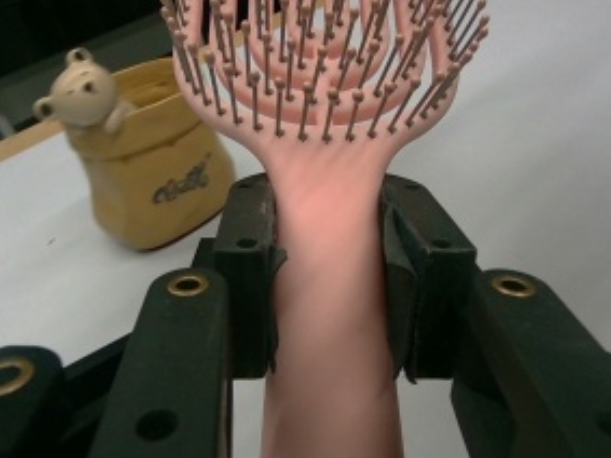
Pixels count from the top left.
Question: How far is the point at column 329, row 346 to the point at column 573, row 221 (centimeters)? Answer in JSON.
Answer: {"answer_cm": 19.1}

Question: Given the point at column 329, row 346 and the point at column 538, row 260, return the one closer to the camera. Answer in JSON.
Answer: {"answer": "point at column 329, row 346"}

Question: Which is closest to the camera between the point at column 497, row 74 and the point at column 359, row 111? Answer in JSON.
Answer: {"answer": "point at column 359, row 111"}

Question: distance camera the point at column 370, row 292
[centimeters] Answer in JSON.
Answer: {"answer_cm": 9.2}

Question: Find the depth of the point at column 506, row 223. [centimeters] Answer in JSON.
Answer: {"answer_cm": 23.4}

